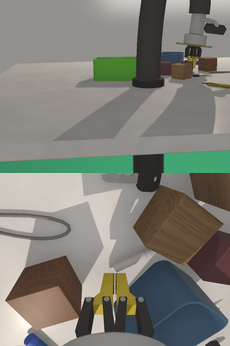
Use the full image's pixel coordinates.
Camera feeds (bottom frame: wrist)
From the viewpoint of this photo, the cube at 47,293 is 11.8 cm away.
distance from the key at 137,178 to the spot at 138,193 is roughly 1.2 cm
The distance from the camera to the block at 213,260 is 13.5 cm.
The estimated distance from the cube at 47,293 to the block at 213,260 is 14.5 cm.
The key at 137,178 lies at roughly 11.9 cm from the camera.
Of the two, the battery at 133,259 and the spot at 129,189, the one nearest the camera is the spot at 129,189.
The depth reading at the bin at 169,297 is 13.5 cm.
